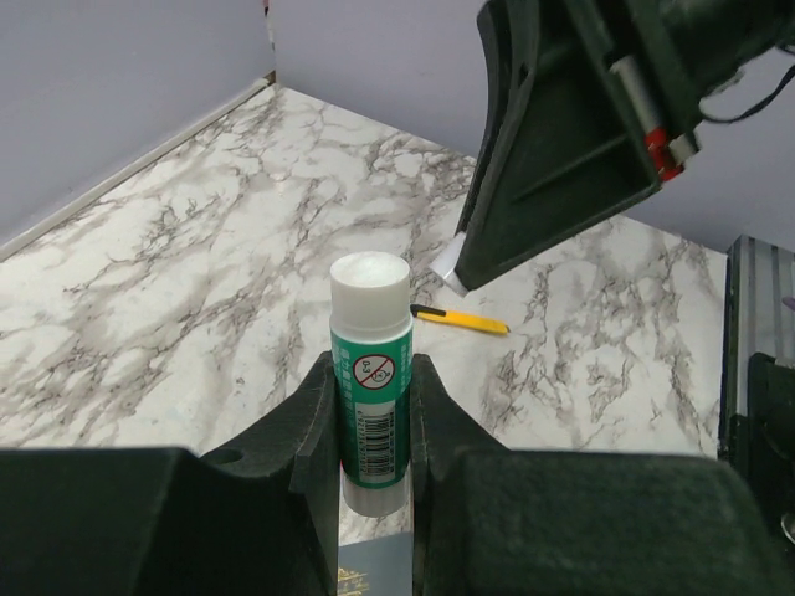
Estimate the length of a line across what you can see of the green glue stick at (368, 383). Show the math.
Real size: about 1.7 cm
Edges: (337, 383), (409, 383)
Apparent size = 409 - 337 = 72 px
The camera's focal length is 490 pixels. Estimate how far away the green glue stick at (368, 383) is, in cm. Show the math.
Depth = focal length * real size / apparent size = 490 * 1.7 / 72 = 11.6 cm
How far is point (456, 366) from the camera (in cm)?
47.5
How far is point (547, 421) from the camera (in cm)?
44.9
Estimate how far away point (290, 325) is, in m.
0.481
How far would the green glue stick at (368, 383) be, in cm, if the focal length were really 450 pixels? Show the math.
Depth = focal length * real size / apparent size = 450 * 1.7 / 72 = 10.6 cm
